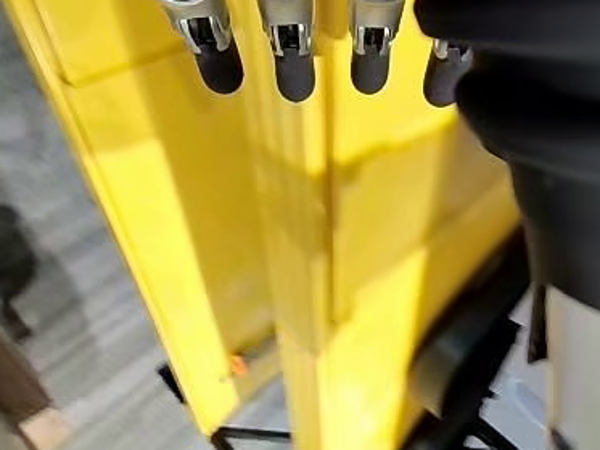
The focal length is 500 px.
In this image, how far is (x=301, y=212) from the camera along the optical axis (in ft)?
0.899

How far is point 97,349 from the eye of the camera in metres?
1.018

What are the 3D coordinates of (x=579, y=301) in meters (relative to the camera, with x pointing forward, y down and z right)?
(0.074, 0.011, 0.041)

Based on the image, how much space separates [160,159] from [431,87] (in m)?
0.535

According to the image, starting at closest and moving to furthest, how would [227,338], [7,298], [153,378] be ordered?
[7,298] → [227,338] → [153,378]

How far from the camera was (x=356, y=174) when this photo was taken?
0.266m

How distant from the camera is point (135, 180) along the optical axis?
632 mm

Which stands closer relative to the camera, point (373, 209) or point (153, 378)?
point (373, 209)

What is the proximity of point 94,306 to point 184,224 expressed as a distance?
0.356 m

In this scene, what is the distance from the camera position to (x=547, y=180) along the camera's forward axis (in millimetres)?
66

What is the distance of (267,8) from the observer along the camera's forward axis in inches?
5.22

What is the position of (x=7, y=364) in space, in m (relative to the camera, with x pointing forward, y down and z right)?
(0.659, 0.172, -0.365)

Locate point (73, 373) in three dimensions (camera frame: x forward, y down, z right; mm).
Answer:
(1004, 282, -432)

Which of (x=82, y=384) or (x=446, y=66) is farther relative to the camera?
(x=82, y=384)

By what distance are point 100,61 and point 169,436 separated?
1.092m

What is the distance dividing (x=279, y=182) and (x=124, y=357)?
3.052ft

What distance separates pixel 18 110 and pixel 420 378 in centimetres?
62.6

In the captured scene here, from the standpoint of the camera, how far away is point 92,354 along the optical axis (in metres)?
1.015

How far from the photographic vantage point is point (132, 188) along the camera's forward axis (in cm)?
63.5

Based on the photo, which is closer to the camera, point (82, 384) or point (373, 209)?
point (373, 209)

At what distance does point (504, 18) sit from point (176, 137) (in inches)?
24.30

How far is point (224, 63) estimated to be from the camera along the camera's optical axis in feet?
0.492

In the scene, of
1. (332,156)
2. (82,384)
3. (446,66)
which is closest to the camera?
(446,66)
